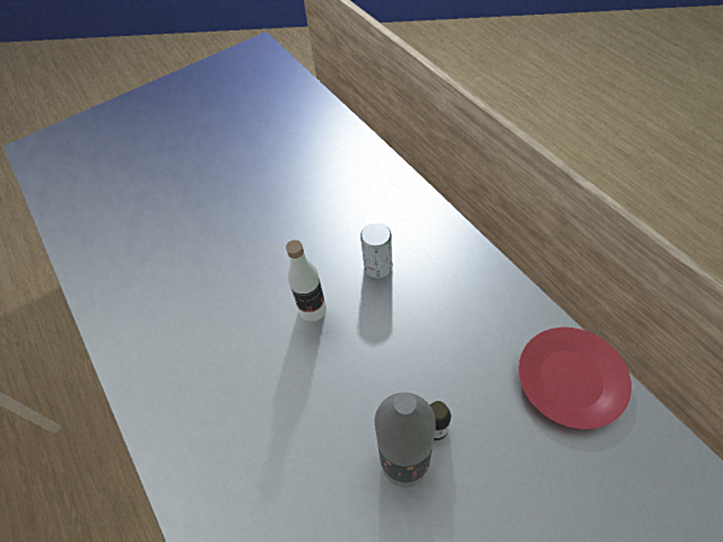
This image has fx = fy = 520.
[INFO] straight-line distance the plate at <575, 377> to the bottle at <305, 283>: 0.55 m
[INFO] measured depth of the bottle at <305, 283>: 1.00 m
[INFO] camera-to-can at <376, 250> distance: 1.08 m
[INFO] depth to the plate at <575, 377>: 1.01 m
[INFO] range to the point at <629, 293>: 1.13 m
